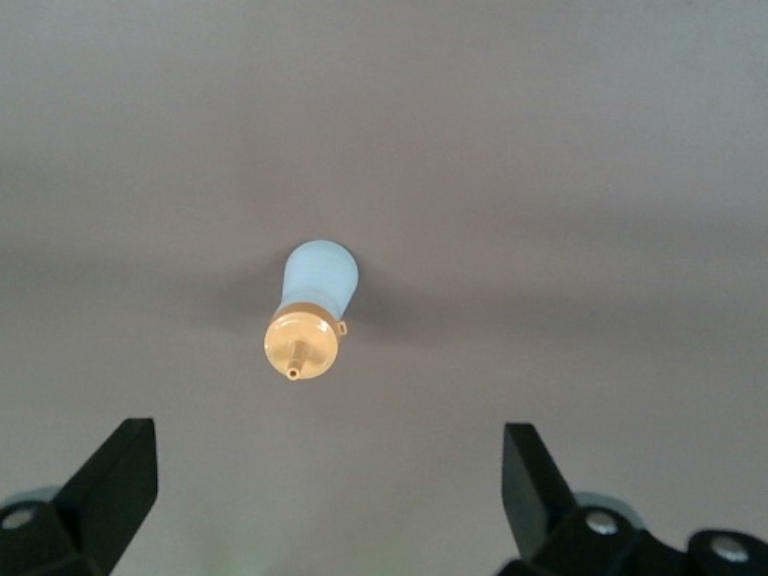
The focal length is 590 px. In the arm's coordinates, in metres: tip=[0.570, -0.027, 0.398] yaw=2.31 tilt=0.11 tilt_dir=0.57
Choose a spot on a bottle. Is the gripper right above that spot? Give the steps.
Bottle: at (307, 309)
Spot straight below the gripper: (364, 190)
Gap right in the picture ≈ -0.039 m
Gap up in the picture ≈ -0.062 m
Picture right, in the arm's axes = (cos(yaw), sin(yaw)) = (cos(2.31), sin(2.31)) = (-0.674, 0.739)
Picture up, in the arm's axes = (-sin(yaw), cos(yaw)) = (-0.739, -0.674)
Move = gap right × picture right + gap up × picture up = -0.039 × (-0.674, 0.739) + (-0.062) × (-0.739, -0.674) = (0.072, 0.013) m
Target = tip + move = (0.570, -0.027) + (0.072, 0.013) = (0.642, -0.014) m
Distance to move = √(0.072² + 0.013²) = 0.073 m
Lined up (within 0.02 m)? 0.073 ≥ 0.02, so no
